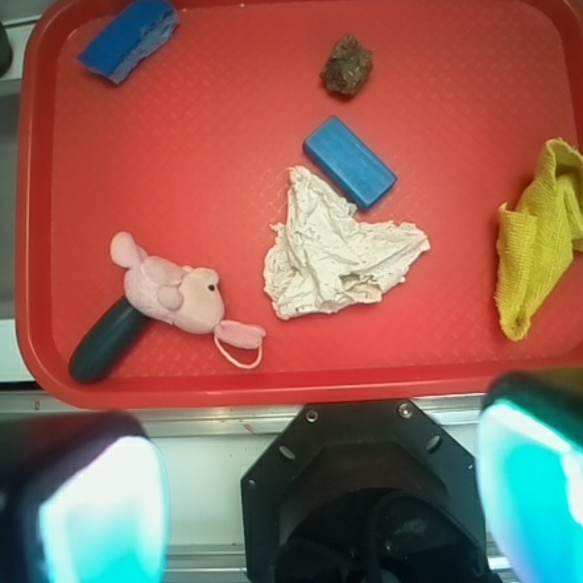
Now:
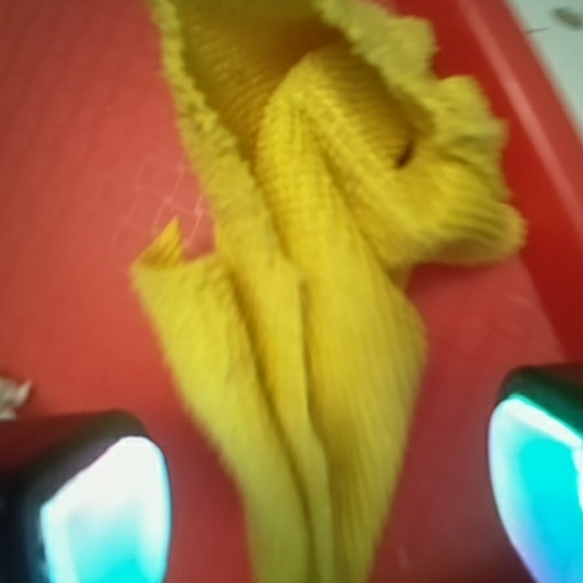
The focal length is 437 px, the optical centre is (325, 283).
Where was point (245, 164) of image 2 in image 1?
[545, 197]
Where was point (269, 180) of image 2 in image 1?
[554, 204]
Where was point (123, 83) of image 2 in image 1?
[486, 148]
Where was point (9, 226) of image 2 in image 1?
[433, 178]
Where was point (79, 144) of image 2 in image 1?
[465, 162]
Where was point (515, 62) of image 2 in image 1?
out of view
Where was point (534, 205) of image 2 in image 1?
out of view
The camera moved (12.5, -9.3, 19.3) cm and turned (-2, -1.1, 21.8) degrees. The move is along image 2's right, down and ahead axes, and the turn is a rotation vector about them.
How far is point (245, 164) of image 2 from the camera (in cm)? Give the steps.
Same point in image 1: (545, 197)
Lens distortion: small
Corrected for the turn = (545, 197) rotated by (2, 1.1, -21.8) degrees = (506, 102)
Shift in x = 506 - 245 = 261 px
Pixels from centre = 506 - 325 = 181 px
Depth = (focal length * move right - pixels from centre * move ahead) / shift = (437 * 12.5 - 181 * 19.3) / 261 = (5462.5 - 3493.3) / 261 = 1969.2 / 261 = 7.5 cm
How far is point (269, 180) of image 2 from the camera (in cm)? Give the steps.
Same point in image 1: (554, 204)
Lens distortion: small
Corrected for the turn = (554, 204) rotated by (2, 1.1, -21.8) degrees = (517, 105)
Shift in x = 517 - 269 = 248 px
Pixels from centre = 517 - 325 = 192 px
Depth = (focal length * move right - pixels from centre * move ahead) / shift = (437 * 12.5 - 192 * 19.3) / 248 = (5462.5 - 3705.6) / 248 = 1756.9 / 248 = 7.1 cm
